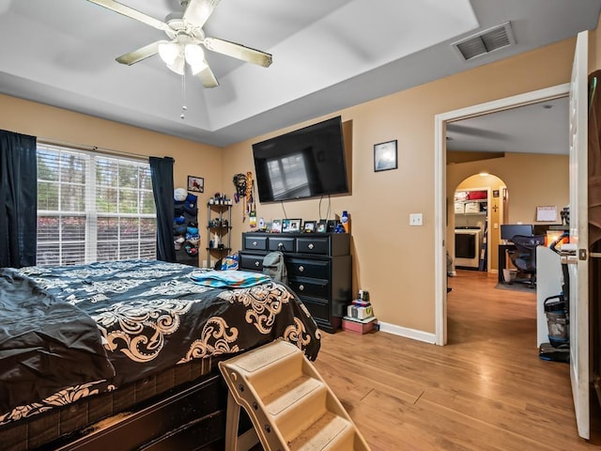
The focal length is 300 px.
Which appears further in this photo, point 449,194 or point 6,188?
point 449,194

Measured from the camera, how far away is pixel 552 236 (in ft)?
10.3

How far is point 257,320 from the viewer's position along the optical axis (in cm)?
146

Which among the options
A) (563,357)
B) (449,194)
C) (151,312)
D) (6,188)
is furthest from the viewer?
(449,194)

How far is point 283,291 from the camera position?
166 cm

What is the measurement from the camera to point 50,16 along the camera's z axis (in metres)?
2.47

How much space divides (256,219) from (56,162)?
241 centimetres

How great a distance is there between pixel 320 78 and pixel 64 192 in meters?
3.11

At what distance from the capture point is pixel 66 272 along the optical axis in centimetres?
212

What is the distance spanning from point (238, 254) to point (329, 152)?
1.71 metres

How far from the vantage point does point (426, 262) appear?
9.21ft

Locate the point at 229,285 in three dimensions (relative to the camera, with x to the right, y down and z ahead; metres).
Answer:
(-0.37, 0.31, 1.58)

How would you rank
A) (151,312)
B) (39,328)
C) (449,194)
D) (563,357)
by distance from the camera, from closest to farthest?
(39,328), (151,312), (563,357), (449,194)

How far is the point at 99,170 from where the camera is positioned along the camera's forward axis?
368 cm

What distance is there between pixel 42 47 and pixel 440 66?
3.49 metres

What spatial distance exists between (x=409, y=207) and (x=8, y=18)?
12.4 feet

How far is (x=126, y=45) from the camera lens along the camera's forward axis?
2844 mm

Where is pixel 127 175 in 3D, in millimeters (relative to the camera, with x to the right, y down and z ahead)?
(-2267, -657, 3930)

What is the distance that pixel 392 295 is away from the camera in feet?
9.98

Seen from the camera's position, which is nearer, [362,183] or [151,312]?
[151,312]

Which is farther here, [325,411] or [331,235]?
[331,235]

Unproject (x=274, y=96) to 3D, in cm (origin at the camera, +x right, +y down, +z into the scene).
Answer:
(-28, -142, 331)

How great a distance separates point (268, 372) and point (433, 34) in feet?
8.18
